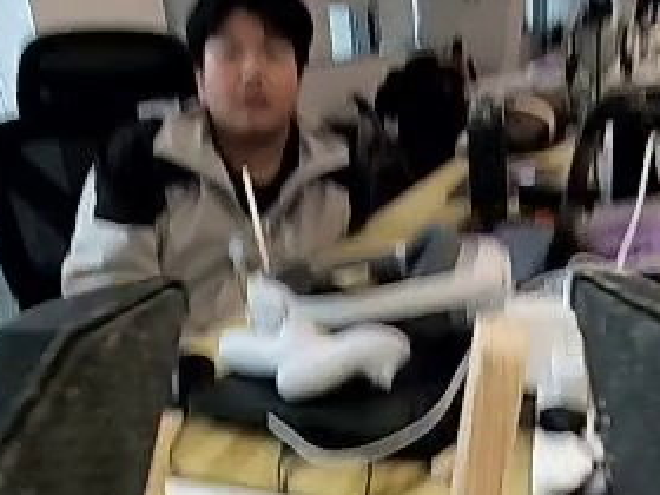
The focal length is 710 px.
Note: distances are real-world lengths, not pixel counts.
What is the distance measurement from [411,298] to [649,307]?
66.2cm

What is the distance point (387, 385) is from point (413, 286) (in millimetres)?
111

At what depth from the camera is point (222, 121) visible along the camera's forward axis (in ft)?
3.752

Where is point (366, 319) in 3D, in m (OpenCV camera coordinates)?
(0.038, 0.074, 0.733)

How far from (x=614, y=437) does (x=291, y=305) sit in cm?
68.1

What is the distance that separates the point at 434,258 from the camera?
2.518 feet

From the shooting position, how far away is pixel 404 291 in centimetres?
74.0

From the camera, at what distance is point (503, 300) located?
74.4 centimetres

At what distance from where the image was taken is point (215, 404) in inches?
28.38

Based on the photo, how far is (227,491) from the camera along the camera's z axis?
0.596 metres

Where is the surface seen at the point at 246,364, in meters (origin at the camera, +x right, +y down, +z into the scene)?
(-0.087, 0.123, 0.760)

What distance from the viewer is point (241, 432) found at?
0.696m

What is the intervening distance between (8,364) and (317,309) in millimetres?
676

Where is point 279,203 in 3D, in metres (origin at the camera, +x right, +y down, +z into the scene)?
(-0.080, -0.070, 1.153)

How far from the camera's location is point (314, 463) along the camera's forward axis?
24.84 inches

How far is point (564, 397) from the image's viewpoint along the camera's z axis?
60.1cm
